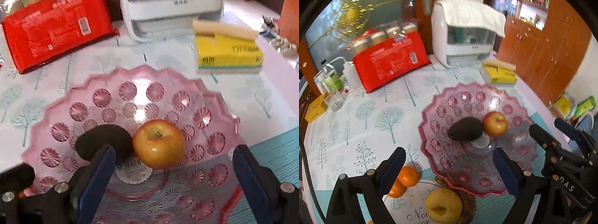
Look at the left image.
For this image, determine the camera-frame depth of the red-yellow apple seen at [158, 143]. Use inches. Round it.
~9in
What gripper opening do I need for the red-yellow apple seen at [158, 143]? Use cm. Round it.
~6cm
